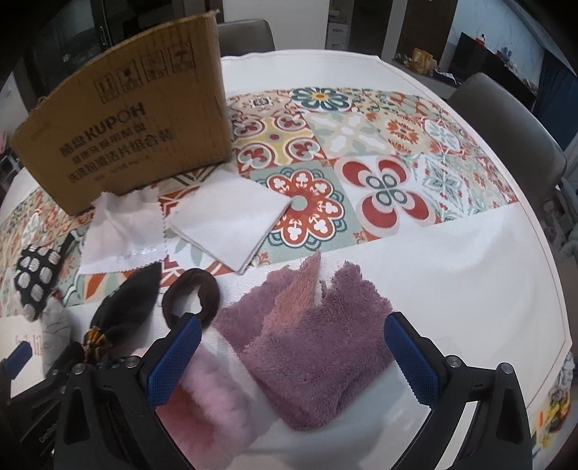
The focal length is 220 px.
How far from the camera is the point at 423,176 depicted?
21.9 cm

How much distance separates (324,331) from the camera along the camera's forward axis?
0.128 metres

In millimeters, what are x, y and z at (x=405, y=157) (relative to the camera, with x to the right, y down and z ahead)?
(139, -112, 231)

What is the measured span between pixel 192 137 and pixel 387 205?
19.3 cm

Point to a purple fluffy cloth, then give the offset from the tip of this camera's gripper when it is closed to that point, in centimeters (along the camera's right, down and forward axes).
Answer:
(311, 347), offset (1.0, 1.9, -1.1)

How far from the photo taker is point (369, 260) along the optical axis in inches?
6.74

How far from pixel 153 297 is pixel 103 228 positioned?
11.5cm

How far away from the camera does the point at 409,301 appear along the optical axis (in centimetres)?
15.7

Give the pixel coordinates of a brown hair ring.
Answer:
(192, 300)

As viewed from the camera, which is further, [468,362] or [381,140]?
[381,140]

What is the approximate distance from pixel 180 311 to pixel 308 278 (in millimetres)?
98

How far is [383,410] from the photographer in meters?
0.120

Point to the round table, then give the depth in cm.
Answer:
[470,260], 17.4 cm

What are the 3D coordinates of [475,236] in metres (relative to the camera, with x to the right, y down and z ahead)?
(0.204, -0.015, 0.187)

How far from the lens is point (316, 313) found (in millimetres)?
133

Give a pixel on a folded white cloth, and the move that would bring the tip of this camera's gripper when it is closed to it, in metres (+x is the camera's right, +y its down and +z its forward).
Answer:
[231,217], offset (-0.051, -0.063, 0.050)

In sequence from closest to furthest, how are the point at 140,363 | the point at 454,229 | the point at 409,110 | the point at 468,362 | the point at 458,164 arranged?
the point at 140,363 → the point at 468,362 → the point at 454,229 → the point at 458,164 → the point at 409,110

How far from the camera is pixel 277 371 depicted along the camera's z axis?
10.6 cm

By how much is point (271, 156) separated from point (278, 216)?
80 millimetres

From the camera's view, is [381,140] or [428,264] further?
[381,140]

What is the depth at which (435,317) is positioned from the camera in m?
0.151
